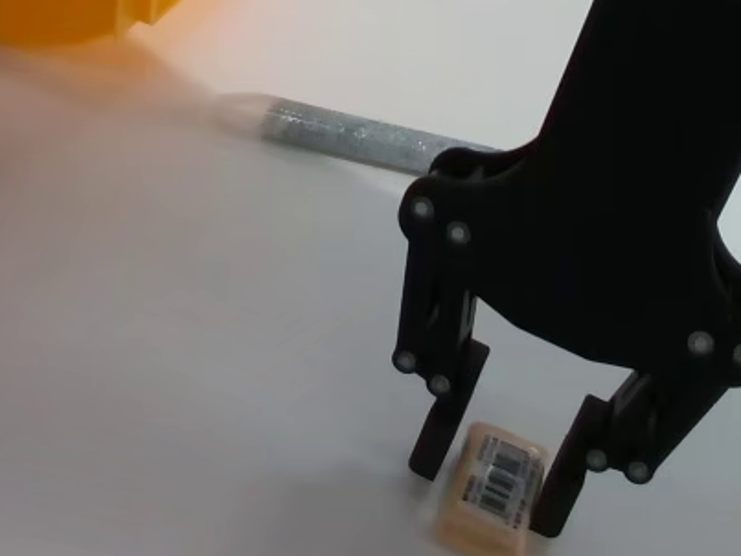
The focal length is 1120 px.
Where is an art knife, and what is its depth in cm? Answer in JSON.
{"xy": [352, 131], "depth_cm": 37.7}
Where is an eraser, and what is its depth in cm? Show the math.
Location: (493, 494)
Edge pixels: (448, 478), (530, 511)
Span in pixels = sqrt((530 - 448)^2 + (511 - 478)^2) = 88 px
Real span: about 2.2 cm
Depth = focal length * real span / span in pixels = 1120 * 2.2 / 88 = 28.0 cm
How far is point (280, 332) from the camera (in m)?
0.315
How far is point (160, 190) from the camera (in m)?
0.345
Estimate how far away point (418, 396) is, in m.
0.312
